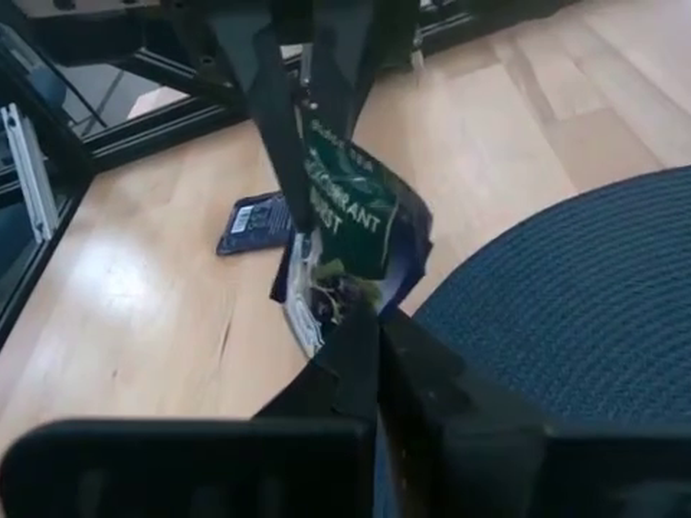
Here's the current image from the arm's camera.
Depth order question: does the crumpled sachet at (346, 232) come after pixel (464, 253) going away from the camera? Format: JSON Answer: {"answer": false}
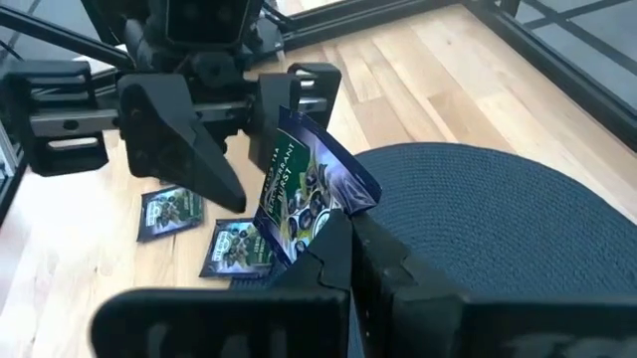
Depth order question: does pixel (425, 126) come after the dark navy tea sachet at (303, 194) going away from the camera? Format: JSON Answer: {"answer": true}
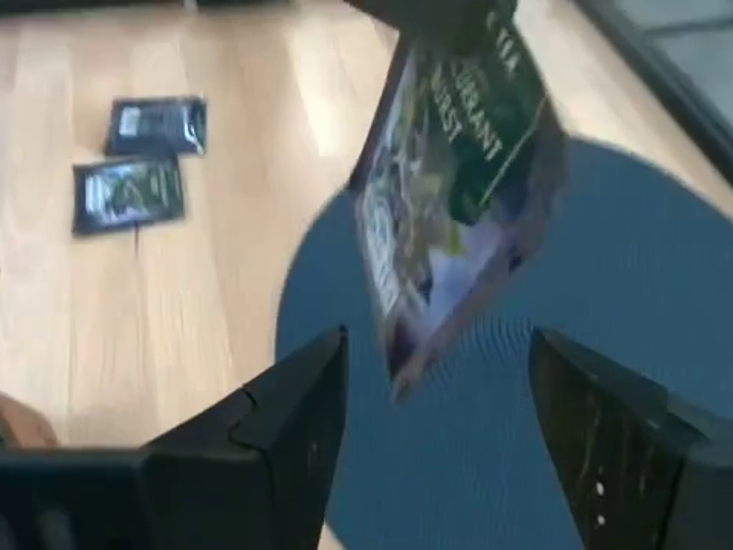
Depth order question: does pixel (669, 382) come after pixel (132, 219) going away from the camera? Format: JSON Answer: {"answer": false}
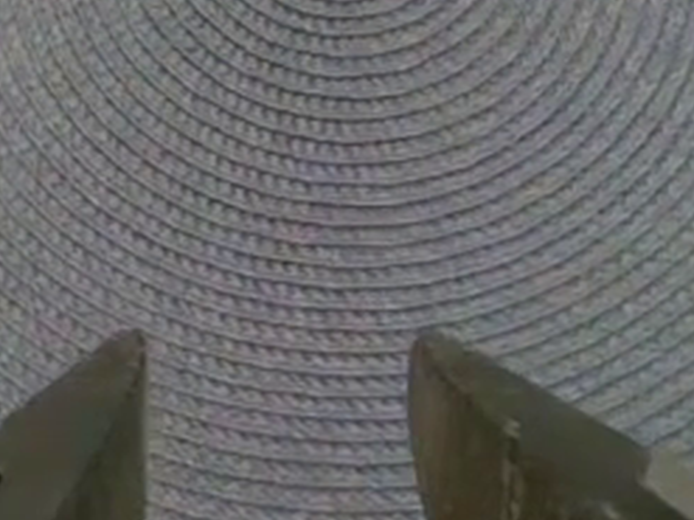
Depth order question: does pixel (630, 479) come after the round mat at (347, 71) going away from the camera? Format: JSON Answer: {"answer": false}
